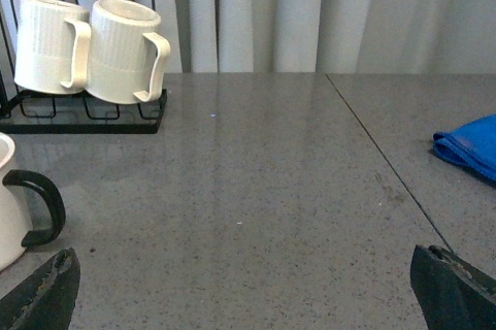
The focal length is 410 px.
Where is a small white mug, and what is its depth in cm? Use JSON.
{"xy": [53, 36], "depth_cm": 45.7}
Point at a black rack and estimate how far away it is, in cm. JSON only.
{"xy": [32, 112], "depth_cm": 59.3}
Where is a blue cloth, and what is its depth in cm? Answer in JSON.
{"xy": [491, 144], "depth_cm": 43.7}
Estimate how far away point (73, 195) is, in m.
0.409
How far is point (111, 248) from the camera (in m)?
0.339
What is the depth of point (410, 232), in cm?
35.3
